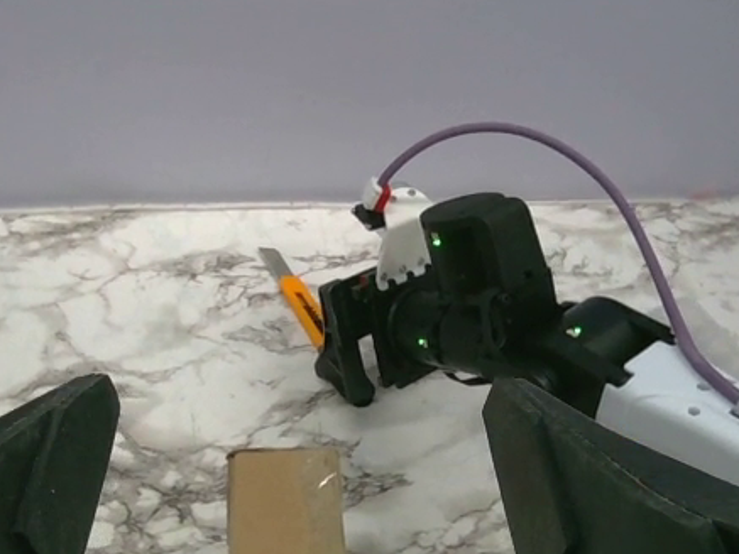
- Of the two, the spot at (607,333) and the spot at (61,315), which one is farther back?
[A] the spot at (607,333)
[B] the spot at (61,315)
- [B] the spot at (61,315)
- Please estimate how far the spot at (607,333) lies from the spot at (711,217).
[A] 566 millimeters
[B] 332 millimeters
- [A] 566 millimeters
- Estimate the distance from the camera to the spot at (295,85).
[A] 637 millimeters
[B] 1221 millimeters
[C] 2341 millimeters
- [A] 637 millimeters
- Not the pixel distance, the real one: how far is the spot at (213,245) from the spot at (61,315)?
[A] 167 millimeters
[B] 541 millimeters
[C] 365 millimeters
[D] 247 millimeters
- [A] 167 millimeters
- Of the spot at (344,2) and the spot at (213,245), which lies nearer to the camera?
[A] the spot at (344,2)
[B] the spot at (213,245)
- [A] the spot at (344,2)
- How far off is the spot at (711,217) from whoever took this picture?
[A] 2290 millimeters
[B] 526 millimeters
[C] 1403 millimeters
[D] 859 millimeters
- [D] 859 millimeters
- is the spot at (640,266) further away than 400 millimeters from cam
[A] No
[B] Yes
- [B] Yes
